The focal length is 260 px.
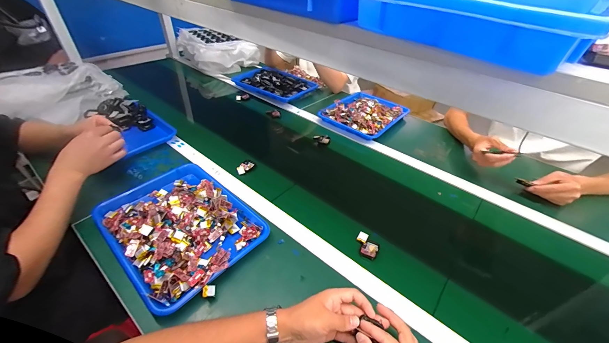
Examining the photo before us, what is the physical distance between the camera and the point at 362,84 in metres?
2.616

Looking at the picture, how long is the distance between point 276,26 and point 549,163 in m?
0.992

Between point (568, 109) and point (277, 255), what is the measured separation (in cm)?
46.7

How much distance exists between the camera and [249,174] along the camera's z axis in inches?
28.63

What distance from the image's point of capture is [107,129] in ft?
1.898

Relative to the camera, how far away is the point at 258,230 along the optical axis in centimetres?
55.3

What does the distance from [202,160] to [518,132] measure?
102.3 cm

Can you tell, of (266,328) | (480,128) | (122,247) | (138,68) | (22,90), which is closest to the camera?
(266,328)

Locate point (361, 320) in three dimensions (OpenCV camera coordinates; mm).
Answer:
(85, 223, 389)

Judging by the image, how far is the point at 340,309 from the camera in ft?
1.346

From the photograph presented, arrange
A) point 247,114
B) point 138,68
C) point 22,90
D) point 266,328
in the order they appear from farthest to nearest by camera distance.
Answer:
point 247,114 > point 138,68 > point 22,90 > point 266,328

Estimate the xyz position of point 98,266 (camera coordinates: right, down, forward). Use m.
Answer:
(-0.490, 0.225, 0.621)

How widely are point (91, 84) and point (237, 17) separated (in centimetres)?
74.9

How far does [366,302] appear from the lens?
394mm

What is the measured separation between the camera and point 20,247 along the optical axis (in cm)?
46.4

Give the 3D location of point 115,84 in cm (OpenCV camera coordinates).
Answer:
(-66.3, -30.3, 91.4)

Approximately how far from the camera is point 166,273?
45.6 cm

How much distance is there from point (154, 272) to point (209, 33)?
1194mm

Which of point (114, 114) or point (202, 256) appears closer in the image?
point (202, 256)

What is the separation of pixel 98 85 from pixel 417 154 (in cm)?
110.2

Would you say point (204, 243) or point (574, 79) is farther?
point (204, 243)

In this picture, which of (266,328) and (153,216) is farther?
(153,216)

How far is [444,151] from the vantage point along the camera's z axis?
0.845 metres
